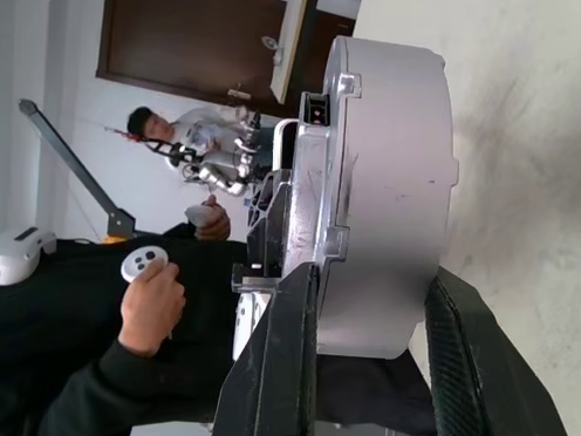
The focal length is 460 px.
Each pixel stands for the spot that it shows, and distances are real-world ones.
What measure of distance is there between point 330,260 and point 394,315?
0.78 inches

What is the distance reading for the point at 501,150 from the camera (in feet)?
0.703

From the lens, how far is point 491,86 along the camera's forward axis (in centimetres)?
23.1

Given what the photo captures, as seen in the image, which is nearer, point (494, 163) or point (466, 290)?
point (466, 290)

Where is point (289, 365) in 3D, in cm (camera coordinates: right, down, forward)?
(0.0, 2.2, 7.0)

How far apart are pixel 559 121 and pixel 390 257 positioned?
135 mm

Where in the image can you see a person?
(66, 336)

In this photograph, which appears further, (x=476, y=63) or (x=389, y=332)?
(x=476, y=63)

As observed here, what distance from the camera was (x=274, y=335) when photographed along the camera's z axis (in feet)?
0.244

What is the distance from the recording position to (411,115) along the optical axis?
0.092 meters

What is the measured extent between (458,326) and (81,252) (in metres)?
0.805

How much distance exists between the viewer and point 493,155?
220 millimetres

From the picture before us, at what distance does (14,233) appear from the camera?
76.2 cm

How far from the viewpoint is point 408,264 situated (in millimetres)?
90

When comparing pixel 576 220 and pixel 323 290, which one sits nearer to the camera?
pixel 323 290

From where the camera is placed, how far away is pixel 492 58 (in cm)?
23.3

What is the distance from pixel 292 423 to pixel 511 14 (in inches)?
9.18

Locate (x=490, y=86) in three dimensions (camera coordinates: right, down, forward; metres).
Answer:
(0.103, -0.068, 0.232)
